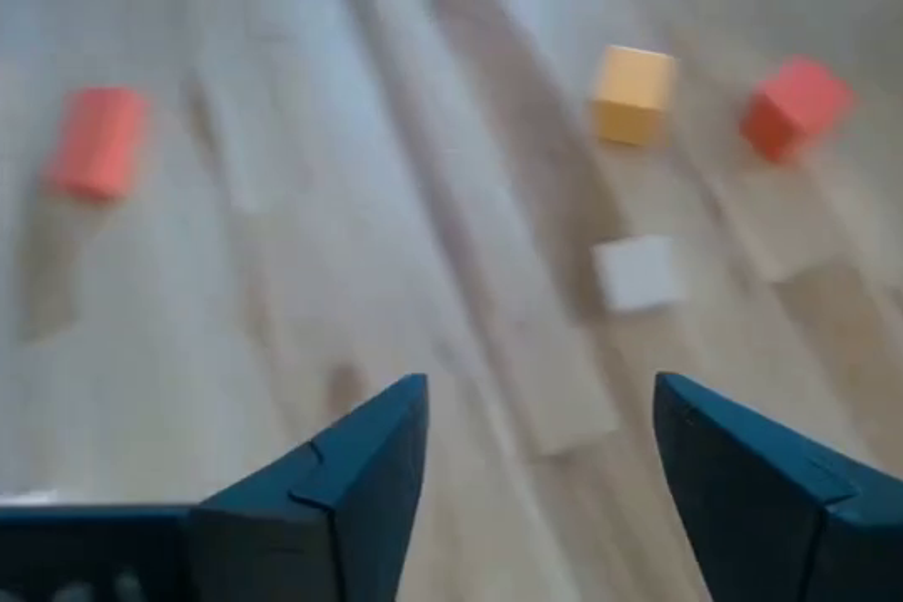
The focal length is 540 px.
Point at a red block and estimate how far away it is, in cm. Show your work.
Position in the image: (793, 102)
Edges: (766, 79), (819, 139)
Size in pixels = √((819 − 766)² + (139 − 79)²) = 80 px
True size ≈ 3.6 cm
Depth = focal length × true size ÷ size in pixels = 540 × 3.6 ÷ 80 = 24.3 cm
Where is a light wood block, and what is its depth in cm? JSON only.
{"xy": [629, 97], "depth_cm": 24.3}
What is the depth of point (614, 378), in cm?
23.5
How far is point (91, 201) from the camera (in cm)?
28.9
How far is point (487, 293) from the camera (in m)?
0.253
